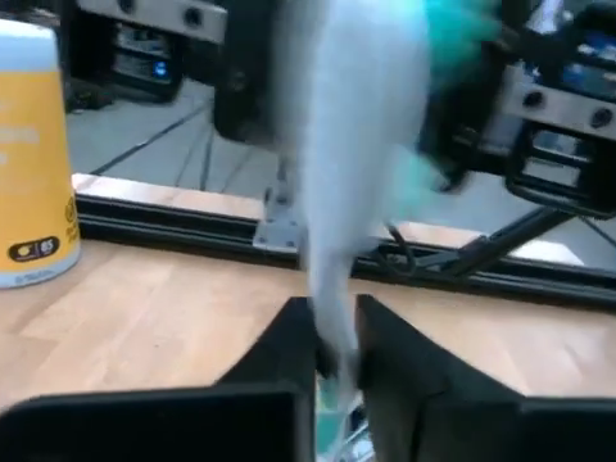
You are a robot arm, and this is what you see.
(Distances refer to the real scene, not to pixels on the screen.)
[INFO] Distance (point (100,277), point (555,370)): 42.2 cm.
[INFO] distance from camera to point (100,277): 39.4 cm.
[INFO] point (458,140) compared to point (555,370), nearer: Point (458,140).
